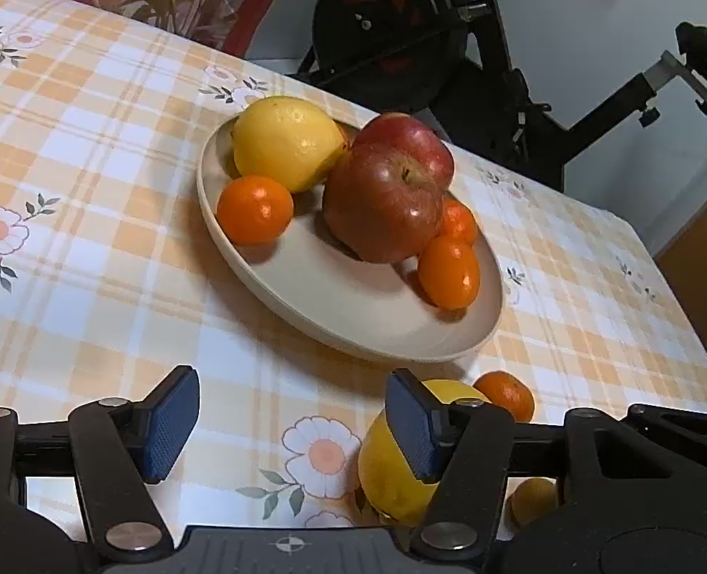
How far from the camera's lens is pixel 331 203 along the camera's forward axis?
283 millimetres

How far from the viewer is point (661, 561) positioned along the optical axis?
5.3 centimetres

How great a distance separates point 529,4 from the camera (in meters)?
1.31

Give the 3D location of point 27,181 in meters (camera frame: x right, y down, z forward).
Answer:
(-0.162, -0.051, 0.228)

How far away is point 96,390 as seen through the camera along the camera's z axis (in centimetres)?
18.6

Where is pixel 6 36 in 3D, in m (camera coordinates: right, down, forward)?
(-0.242, -0.176, 0.289)

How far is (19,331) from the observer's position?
18.2 centimetres

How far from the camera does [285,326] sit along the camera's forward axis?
25.7 centimetres

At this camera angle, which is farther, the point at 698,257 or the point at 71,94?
the point at 698,257

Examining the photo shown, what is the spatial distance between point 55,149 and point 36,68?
0.291 ft

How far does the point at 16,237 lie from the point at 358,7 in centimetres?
133.8

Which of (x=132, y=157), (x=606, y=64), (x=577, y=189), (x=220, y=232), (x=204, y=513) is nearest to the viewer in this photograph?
(x=204, y=513)

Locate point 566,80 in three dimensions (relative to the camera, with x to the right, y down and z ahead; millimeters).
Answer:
(608, -558, 1332)

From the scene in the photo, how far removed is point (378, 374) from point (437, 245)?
8.7cm

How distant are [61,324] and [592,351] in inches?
14.26

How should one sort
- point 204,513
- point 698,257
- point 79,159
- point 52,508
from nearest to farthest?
point 52,508 → point 204,513 → point 79,159 → point 698,257

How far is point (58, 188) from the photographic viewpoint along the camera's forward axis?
23.6 centimetres

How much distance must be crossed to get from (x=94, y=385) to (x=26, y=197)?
0.11 metres

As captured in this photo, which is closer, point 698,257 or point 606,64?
point 698,257

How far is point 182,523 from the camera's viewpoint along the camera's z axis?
0.17 m

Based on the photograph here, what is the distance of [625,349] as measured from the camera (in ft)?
1.37

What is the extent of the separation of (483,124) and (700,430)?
121.6 centimetres

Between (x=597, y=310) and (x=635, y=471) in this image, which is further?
(x=597, y=310)
